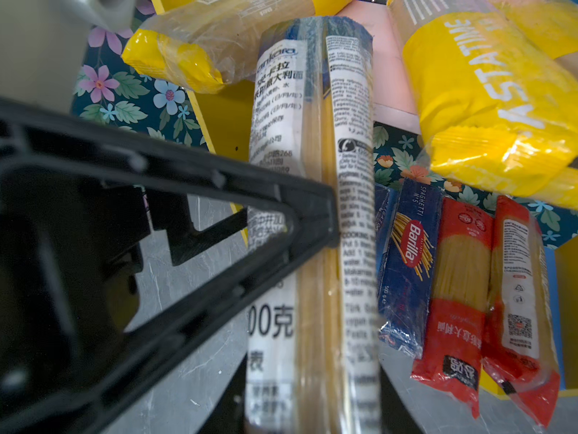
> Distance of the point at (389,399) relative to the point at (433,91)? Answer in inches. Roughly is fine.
Somewhere around 5 in.
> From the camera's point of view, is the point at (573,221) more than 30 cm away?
yes
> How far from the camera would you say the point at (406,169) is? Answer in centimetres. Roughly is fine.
Roughly 56 cm from the viewpoint.
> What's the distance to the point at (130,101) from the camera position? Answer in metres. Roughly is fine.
0.58 m, roughly.
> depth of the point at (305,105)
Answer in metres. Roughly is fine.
About 0.10 m.
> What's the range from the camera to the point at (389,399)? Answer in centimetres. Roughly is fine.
I'd say 6 cm.
